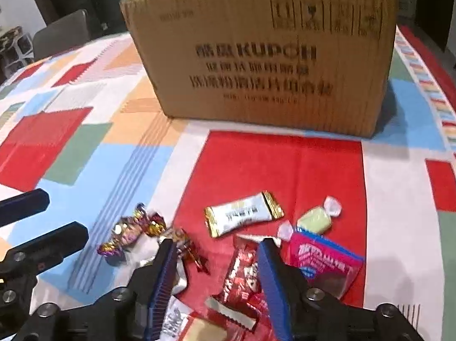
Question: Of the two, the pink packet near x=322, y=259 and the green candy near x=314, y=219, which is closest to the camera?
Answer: pink packet

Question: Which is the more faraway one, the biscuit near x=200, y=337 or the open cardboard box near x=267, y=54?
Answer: open cardboard box

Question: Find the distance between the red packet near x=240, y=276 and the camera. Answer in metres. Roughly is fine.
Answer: 0.16

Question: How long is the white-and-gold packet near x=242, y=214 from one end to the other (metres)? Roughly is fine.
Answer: 0.06

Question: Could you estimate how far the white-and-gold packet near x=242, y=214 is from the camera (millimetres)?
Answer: 194

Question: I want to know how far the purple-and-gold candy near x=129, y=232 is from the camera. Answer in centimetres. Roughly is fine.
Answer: 20

